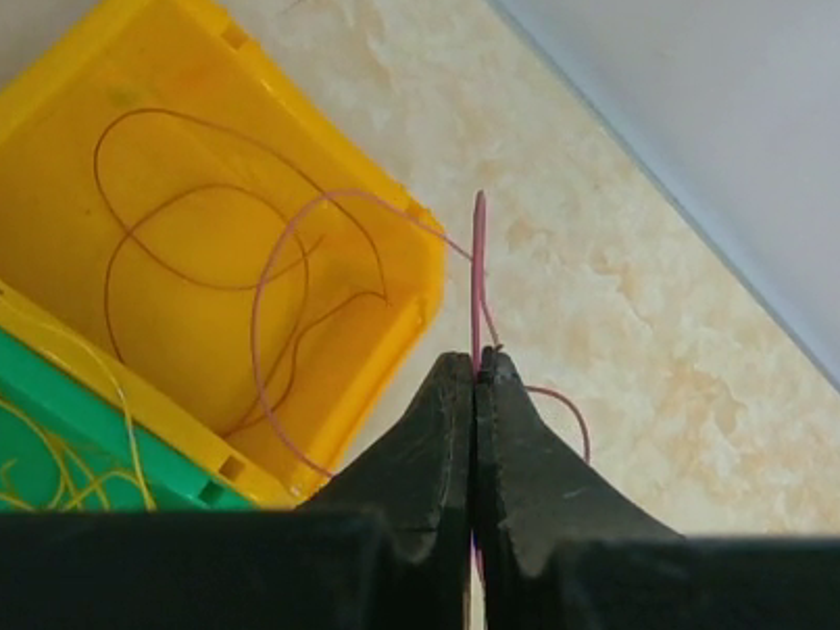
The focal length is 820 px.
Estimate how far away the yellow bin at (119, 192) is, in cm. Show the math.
Actual size ≈ 17.5 cm
Edge pixels: (10, 84), (357, 428)
Size in pixels = √((357 - 10)² + (428 - 84)²) = 489 px
Distance = focal length · actual size / size in pixels = 820 · 17.5 / 489 = 29.3 cm
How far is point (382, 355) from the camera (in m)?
0.34
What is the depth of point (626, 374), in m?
0.48
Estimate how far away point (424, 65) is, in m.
0.41
